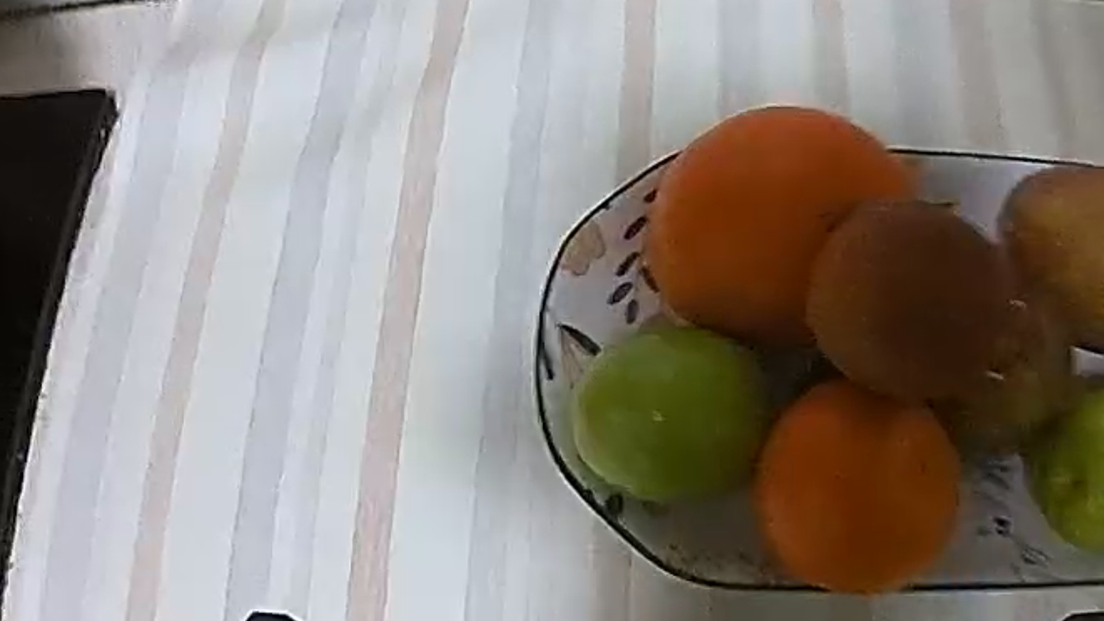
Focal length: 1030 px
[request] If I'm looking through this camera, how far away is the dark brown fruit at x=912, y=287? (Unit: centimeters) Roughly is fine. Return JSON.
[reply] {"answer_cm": 26}
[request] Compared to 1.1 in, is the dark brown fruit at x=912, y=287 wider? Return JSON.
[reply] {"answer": true}
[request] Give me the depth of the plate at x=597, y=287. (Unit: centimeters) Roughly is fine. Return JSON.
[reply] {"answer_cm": 35}
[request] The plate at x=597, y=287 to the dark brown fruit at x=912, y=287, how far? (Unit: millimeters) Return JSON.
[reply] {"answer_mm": 129}
